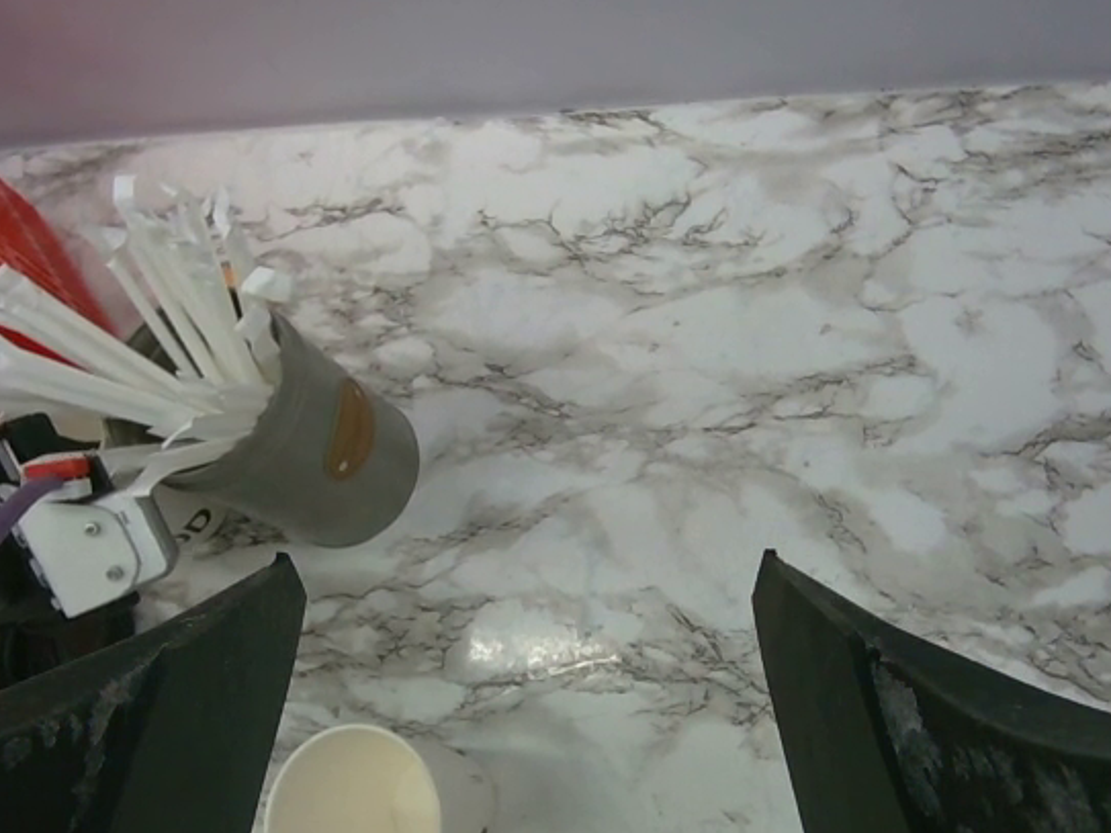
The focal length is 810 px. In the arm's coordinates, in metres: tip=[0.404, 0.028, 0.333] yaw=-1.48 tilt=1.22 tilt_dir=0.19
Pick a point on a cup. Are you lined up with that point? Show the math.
Cup: pixel (377, 815)
Where the gripper would land if lowered straight down: (697, 699)
Offset right in the picture ≈ -0.189 m
Offset up in the picture ≈ -0.061 m
Picture right, in the arm's axes = (cos(yaw), sin(yaw)) = (cos(-1.48), sin(-1.48)) = (0.091, -0.996)
Picture up, in the arm's axes = (-sin(yaw), cos(yaw)) = (0.996, 0.091)
Move = offset right × picture right + offset up × picture up = -0.189 × (0.091, -0.996) + (-0.061) × (0.996, 0.091) = (-0.078, 0.183) m
Goal = tip + move = (0.404, 0.028) + (-0.078, 0.183) = (0.326, 0.211) m
Distance to move = √((-0.078)² + 0.183²) = 0.199 m
Lined up (within 0.02 m)? 0.199 ≥ 0.02, so no
